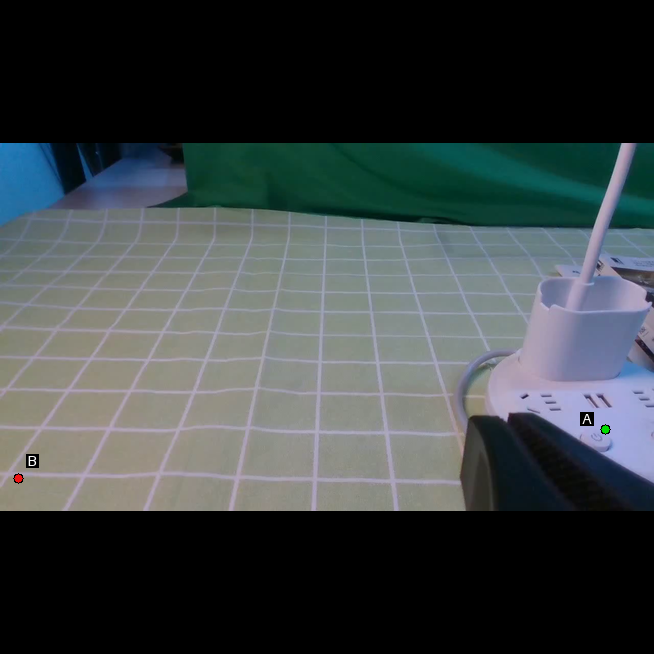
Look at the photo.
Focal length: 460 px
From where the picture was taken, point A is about 27.6 cm away.
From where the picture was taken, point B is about 28.9 cm away.
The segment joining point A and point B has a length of 36.0 cm.
